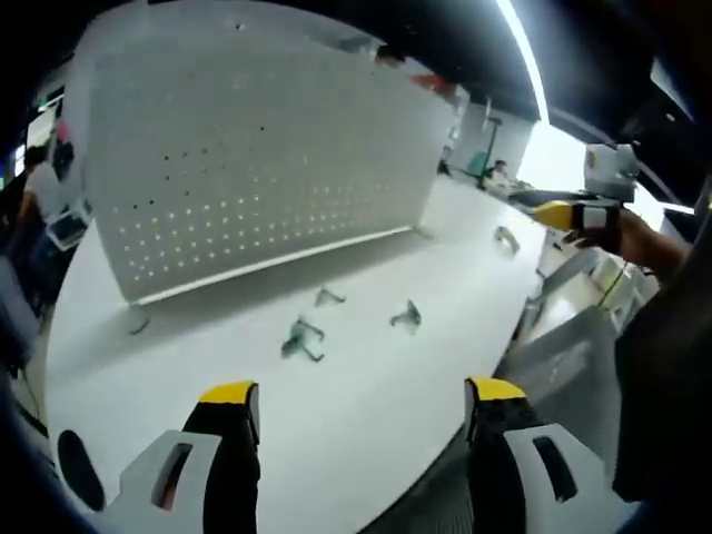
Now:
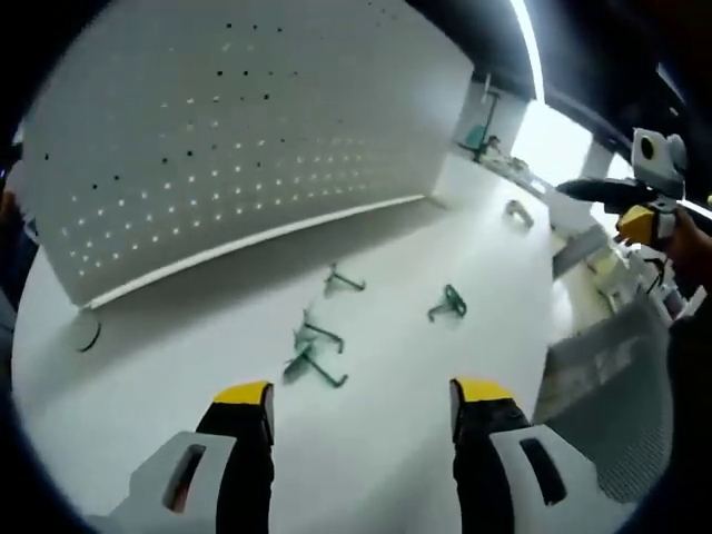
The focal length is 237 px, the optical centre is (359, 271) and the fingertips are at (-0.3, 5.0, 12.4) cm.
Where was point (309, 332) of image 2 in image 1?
[301, 326]
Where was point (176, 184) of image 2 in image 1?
[197, 227]
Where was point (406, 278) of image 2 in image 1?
[379, 295]
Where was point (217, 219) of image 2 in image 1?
[228, 252]
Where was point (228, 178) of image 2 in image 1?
[236, 223]
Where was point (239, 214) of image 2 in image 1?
[243, 249]
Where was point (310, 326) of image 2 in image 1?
[302, 322]
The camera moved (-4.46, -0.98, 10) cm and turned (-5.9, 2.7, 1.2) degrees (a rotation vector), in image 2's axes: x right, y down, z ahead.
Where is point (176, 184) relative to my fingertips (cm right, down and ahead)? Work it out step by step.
Match in image 1: (197, 227)
Lens distortion: too large to triangulate
Estimated depth ≈ 16.3 cm
Right of the camera ≈ -17.3 cm
Down from the camera ≈ -8.3 cm
Offset = (right, down, depth) - fingertips = (-17.3, -8.3, 16.3) - (-0.3, 5.0, 12.4) = (-17.0, -13.3, 3.9) cm
Would closing now pinch that exact spot? no
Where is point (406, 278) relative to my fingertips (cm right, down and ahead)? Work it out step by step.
Match in image 1: (379, 295)
Lens distortion: small
With the camera's turn undone = (379, 295) rotated by (5.9, -2.7, -1.2) degrees = (368, 270)
Disparity in x = 368 - 406 = -38 px
Pixels from centre = 368 - 359 = 9 px
Depth = (focal length · move right - pixels from centre · move ahead) / disparity = (237 · (-4.46) - 9 · 10) / (-38) = (-1057.02 - 90) / (-38) = -1147.02 / (-38) = 30.2 cm
Right of the camera ≈ 6.2 cm
Down from the camera ≈ 0.9 cm
Offset = (right, down, depth) - fingertips = (6.2, 0.9, 30.2) - (-0.3, 5.0, 12.4) = (6.5, -4.1, 17.8) cm
Would closing now pinch that exact spot? no
